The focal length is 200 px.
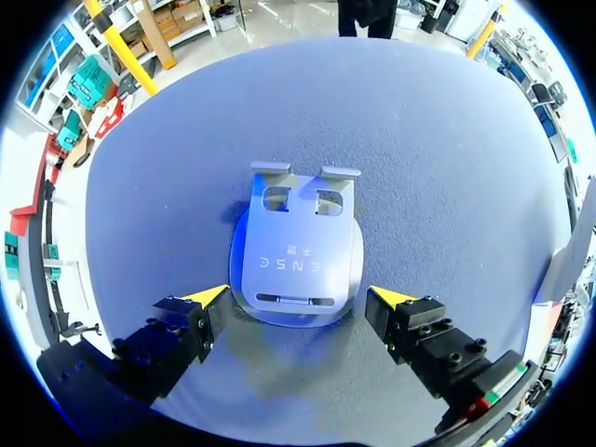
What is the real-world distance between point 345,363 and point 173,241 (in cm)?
15.0

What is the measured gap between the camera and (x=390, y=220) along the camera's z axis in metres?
0.13

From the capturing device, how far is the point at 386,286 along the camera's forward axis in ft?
0.39

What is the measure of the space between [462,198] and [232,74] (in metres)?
0.25

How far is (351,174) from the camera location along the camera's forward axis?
96 millimetres

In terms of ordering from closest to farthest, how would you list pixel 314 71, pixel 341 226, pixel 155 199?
pixel 341 226 < pixel 155 199 < pixel 314 71

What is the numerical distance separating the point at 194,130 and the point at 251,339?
0.17 meters

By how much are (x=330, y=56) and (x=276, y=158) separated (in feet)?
0.47

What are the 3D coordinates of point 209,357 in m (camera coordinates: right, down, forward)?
(-0.066, 0.101, 0.107)

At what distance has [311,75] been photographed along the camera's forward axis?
14.8 cm

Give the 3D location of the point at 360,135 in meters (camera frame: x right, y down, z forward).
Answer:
(0.047, -0.064, 0.137)

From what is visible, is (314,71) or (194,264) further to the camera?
(314,71)

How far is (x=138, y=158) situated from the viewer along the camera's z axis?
134 millimetres

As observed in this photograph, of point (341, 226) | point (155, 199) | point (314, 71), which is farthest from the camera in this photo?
point (314, 71)

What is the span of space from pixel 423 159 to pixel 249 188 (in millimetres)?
139

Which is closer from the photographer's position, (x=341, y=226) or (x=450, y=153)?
(x=341, y=226)

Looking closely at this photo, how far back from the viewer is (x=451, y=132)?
0.14m

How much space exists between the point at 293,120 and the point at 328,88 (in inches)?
1.99

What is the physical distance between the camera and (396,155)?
13.4 cm

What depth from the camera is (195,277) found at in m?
0.12

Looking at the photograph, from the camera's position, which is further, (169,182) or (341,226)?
(169,182)

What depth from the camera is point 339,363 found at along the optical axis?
0.11 meters

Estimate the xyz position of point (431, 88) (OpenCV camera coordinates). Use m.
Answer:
(0.153, -0.151, 0.152)
